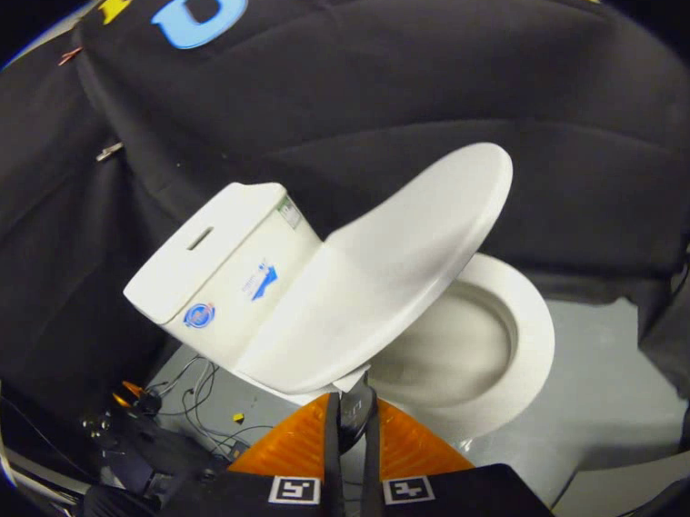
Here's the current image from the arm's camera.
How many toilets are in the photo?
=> Just one toilet.
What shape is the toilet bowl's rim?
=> The toilet bowl's rim is oval.
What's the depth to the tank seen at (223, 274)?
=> 433 mm
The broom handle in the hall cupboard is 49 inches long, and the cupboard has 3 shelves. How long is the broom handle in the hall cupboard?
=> The broom handle is 49 inches long.
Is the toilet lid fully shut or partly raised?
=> Partly raised.
